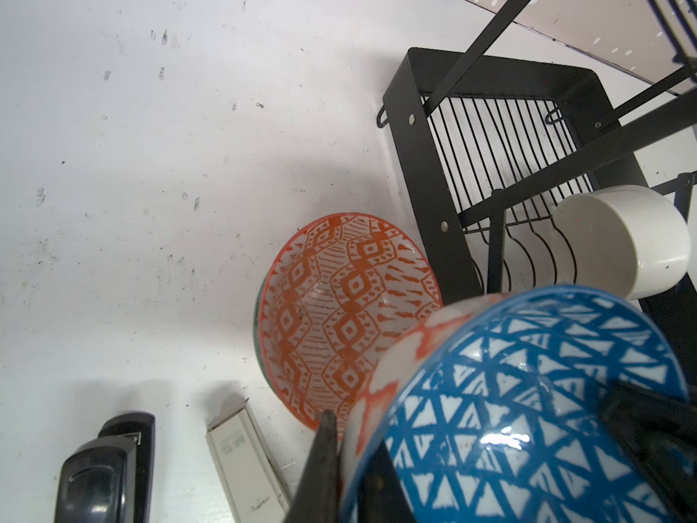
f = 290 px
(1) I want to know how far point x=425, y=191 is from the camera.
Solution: Estimated at 25.3 centimeters.
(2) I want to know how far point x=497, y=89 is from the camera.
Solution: Estimated at 35.0 centimeters.
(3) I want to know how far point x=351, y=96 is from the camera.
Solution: Estimated at 31.3 centimeters.
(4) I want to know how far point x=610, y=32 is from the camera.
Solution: Estimated at 50.4 centimeters.
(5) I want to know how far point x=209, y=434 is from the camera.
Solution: Estimated at 18.0 centimeters.
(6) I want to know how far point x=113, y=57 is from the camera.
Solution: Estimated at 24.1 centimeters.
